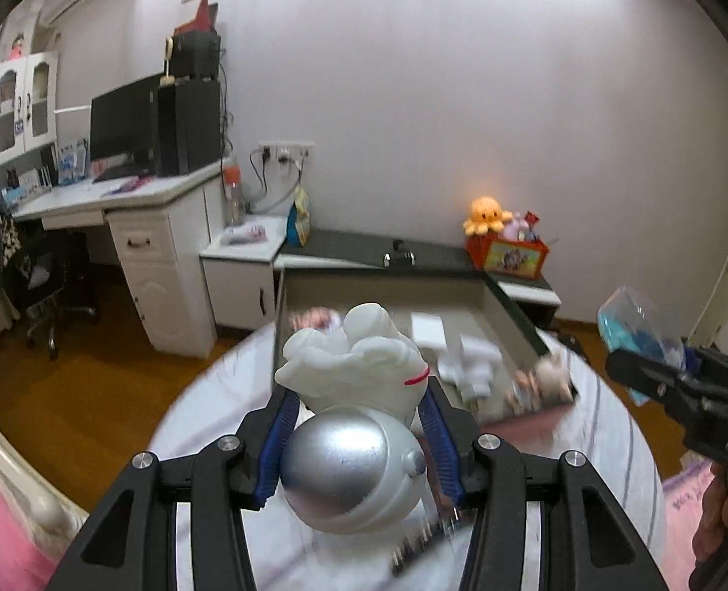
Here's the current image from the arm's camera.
The spot at pixel (557, 264) from the spot at pixel (200, 305), distance in mm?
About 1747 millimeters.
The spot at pixel (293, 551) from the spot at pixel (477, 450), distance in mm?
About 182 millimeters.
The spot at pixel (405, 159) from the spot at pixel (378, 460), distance in mm?
About 1290 millimeters.
How far back from the lens is the spot at pixel (586, 358) in mm?
About 1395 millimeters.
Say the depth of the spot at pixel (477, 450). I need it in mm.
About 69 millimeters.
Is the spot at pixel (200, 305) more in the foreground than the spot at pixel (557, 264)? Reply YES or NO.
YES.
